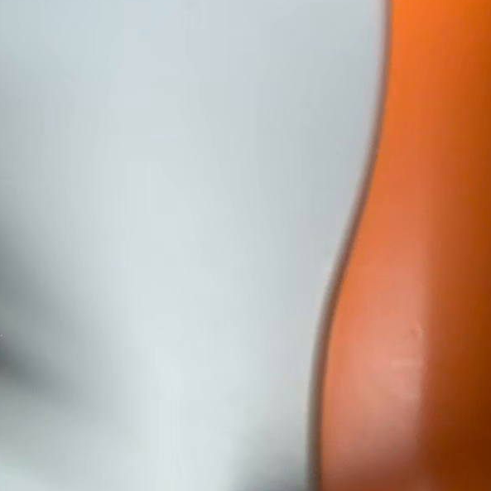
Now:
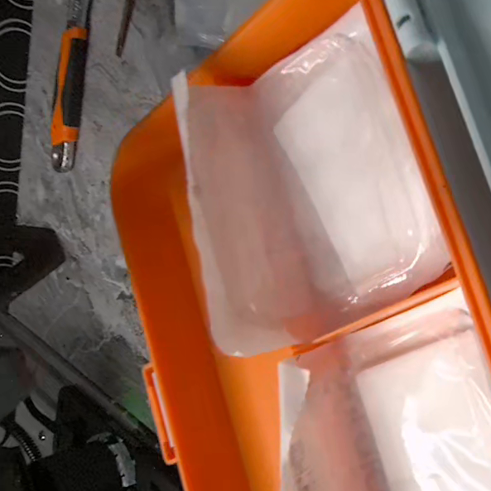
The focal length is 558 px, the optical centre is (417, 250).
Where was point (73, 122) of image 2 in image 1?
out of view
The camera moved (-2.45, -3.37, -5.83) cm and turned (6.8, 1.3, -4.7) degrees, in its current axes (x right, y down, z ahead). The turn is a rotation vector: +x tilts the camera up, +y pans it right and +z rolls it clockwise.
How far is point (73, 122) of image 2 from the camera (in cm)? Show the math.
In image 1: out of view, so can't triangulate
Estimated depth ≈ 49.0 cm
